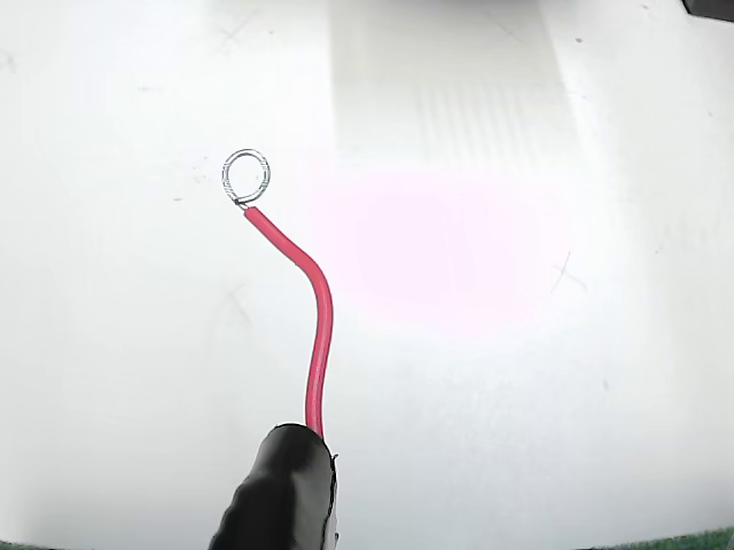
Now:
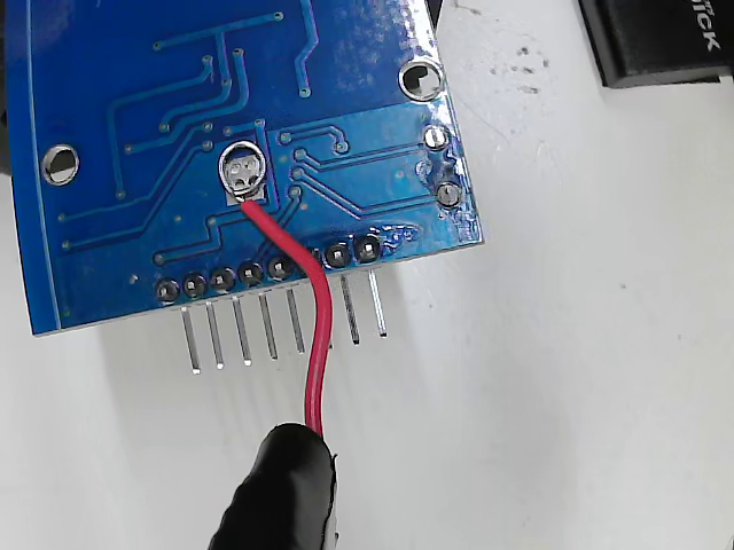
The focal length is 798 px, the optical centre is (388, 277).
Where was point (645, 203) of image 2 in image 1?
[719, 75]
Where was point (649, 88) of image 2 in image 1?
[717, 21]
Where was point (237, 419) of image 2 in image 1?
[438, 144]
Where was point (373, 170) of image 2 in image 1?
out of view
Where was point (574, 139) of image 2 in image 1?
[671, 35]
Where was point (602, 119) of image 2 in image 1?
[689, 29]
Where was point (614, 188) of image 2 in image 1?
[699, 63]
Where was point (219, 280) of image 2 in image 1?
out of view
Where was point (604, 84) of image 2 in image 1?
[688, 11]
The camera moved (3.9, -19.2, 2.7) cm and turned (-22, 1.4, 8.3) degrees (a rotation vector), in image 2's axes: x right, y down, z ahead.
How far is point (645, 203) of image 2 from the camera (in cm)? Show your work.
Same point in image 1: (719, 75)
Lens distortion: too large to triangulate
Estimated depth ≈ 22.1 cm
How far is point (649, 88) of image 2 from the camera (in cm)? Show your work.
Same point in image 1: (717, 21)
Lens distortion: too large to triangulate
Estimated depth ≈ 22.3 cm
